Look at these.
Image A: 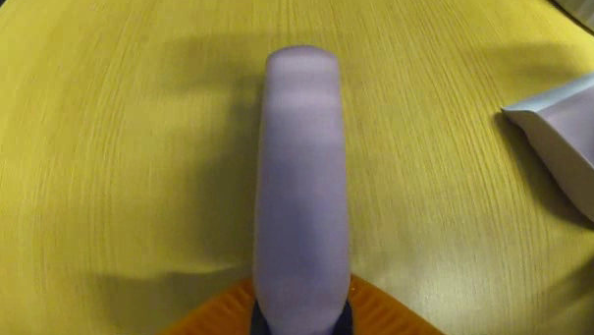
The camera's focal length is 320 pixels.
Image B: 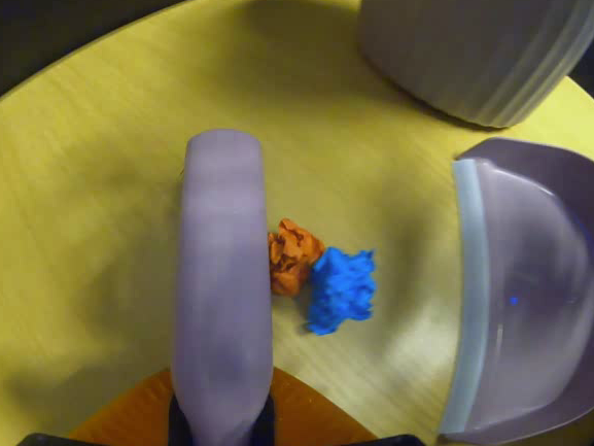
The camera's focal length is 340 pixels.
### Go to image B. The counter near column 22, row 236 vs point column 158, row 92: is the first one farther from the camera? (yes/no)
No

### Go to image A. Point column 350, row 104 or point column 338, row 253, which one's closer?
Point column 338, row 253

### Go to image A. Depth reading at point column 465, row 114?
Around 192 millimetres

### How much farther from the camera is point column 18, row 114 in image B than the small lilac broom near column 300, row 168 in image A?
64 millimetres

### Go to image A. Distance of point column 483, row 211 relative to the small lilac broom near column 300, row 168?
Around 128 millimetres

